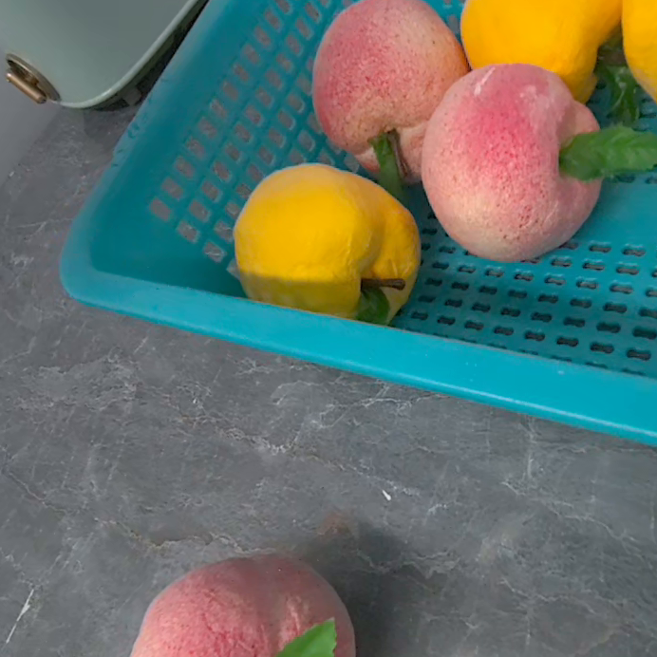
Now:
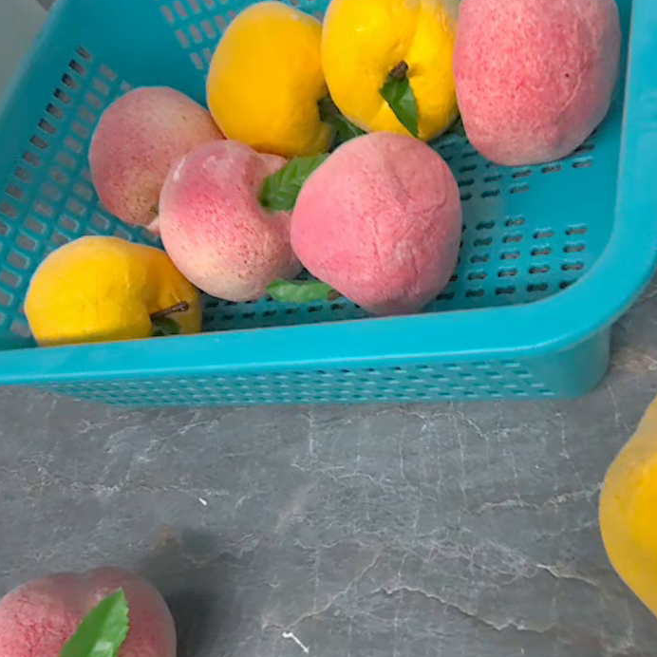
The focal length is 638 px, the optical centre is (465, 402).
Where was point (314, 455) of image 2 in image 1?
[533, 479]
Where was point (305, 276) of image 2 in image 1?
[563, 257]
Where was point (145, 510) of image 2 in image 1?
[316, 485]
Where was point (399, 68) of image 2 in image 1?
out of view
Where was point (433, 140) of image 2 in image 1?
out of view
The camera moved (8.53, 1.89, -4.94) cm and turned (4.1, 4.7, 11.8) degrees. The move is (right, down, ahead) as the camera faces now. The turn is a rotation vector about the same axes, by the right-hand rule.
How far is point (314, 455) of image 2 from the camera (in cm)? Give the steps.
Same point in image 1: (533, 479)
Lens distortion: small
Corrected for the turn = (533, 479) rotated by (-4.1, -4.7, -11.8) degrees = (500, 515)
Shift in x = 500 - 314 = 186 px
Pixels from centre = 500 - 465 = 35 px
Depth = (focal length * move right - pixels from centre * move ahead) / shift = (638 * 8.53 - 35 * (-4.94)) / 186 = (5442.14 - (-172.9)) / 186 = 5615.04 / 186 = 30.2 cm
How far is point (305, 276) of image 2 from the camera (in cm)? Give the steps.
Same point in image 1: (563, 257)
Lens distortion: small, but non-square pixels can throw off triangulation
Depth ~ 32.5 cm
